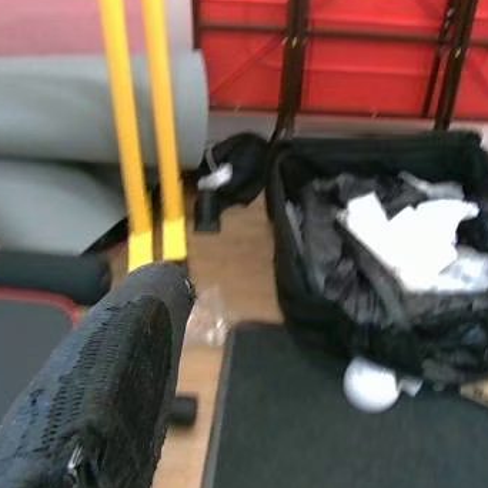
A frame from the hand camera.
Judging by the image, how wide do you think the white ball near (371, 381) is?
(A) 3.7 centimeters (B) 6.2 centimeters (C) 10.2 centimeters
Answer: (C) 10.2 centimeters
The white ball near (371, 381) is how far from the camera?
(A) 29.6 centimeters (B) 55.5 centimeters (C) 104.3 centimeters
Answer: (C) 104.3 centimeters
